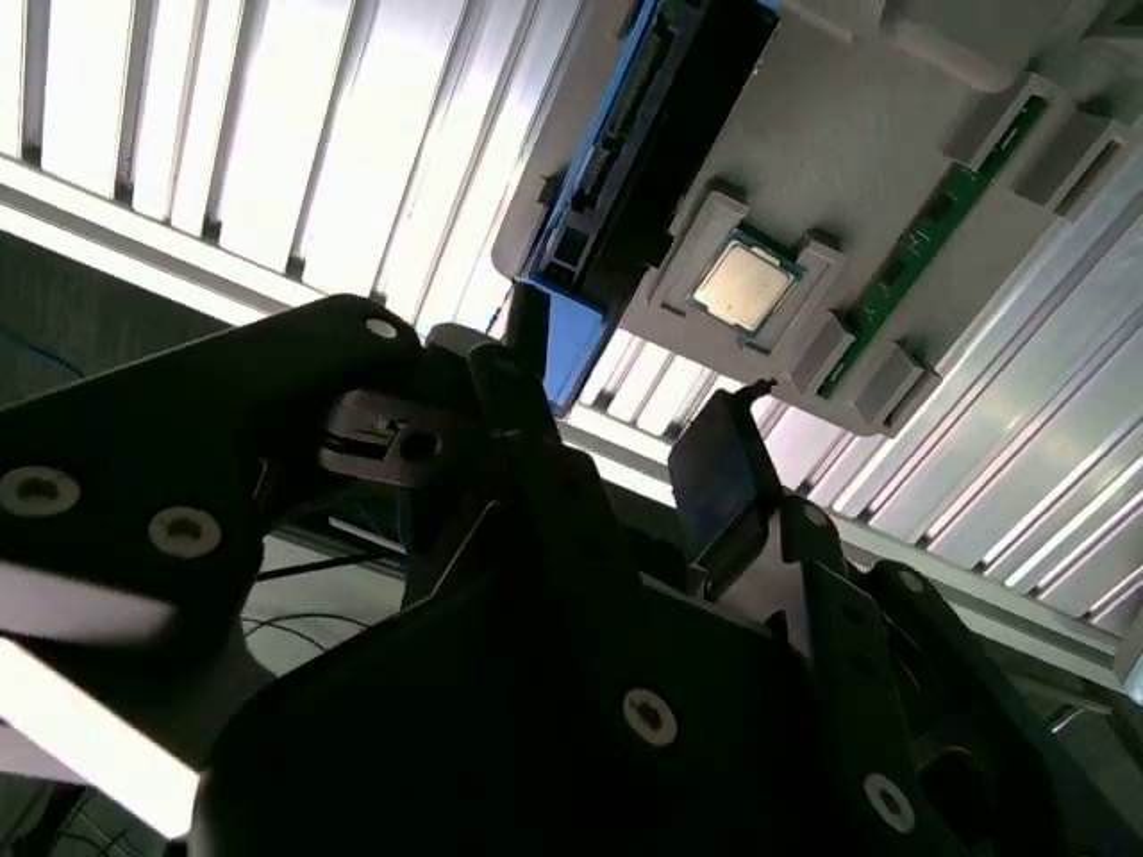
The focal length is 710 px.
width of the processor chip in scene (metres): 0.032
